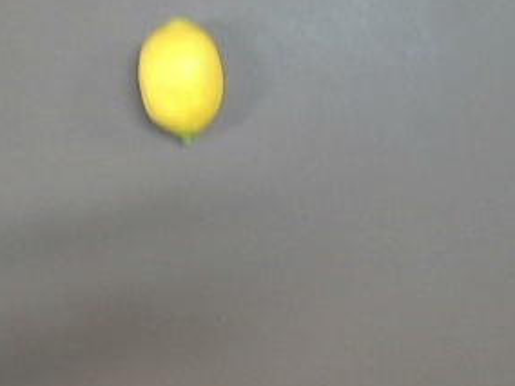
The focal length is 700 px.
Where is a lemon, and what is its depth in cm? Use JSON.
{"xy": [180, 67], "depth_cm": 50.8}
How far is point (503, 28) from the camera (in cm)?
54.8
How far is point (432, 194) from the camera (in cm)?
57.5
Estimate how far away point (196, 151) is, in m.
0.579
